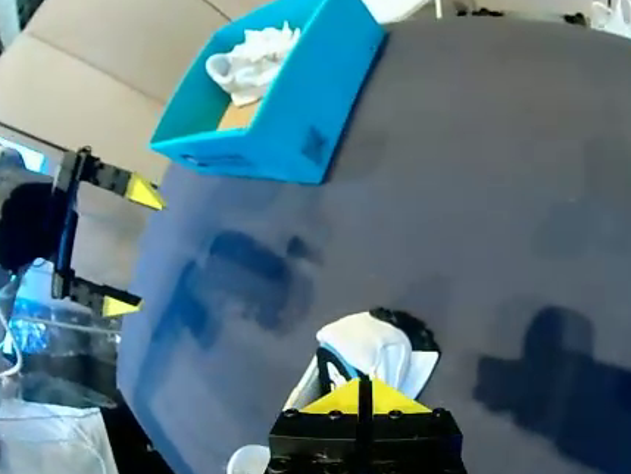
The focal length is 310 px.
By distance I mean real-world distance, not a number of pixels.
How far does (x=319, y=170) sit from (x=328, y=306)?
178mm

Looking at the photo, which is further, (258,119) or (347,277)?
(347,277)

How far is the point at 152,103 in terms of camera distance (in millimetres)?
1721

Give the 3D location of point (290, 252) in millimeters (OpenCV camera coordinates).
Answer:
(-34, 20, 419)

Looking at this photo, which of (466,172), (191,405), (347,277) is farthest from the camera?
(191,405)

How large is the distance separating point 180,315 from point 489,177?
567 mm

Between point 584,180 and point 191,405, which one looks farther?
point 191,405

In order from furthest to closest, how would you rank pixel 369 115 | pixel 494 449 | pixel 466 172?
1. pixel 369 115
2. pixel 466 172
3. pixel 494 449

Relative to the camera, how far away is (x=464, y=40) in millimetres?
352

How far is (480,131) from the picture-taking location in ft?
1.000

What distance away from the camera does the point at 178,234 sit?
0.634m

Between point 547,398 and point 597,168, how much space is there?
239 millimetres

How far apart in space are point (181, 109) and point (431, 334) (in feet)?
2.041

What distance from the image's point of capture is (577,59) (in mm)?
243

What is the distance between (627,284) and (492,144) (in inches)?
8.22

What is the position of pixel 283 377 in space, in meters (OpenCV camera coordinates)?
(-0.047, 0.180, 0.373)

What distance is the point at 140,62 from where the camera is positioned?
158.1 centimetres

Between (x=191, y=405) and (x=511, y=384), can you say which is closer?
(x=511, y=384)

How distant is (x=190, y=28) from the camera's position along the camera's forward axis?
172.3 centimetres

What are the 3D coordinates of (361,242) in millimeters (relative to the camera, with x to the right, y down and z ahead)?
(53, 6, 358)

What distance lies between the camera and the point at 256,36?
1.530 feet

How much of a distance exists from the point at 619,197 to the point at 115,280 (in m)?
2.255

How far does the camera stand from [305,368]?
356 millimetres
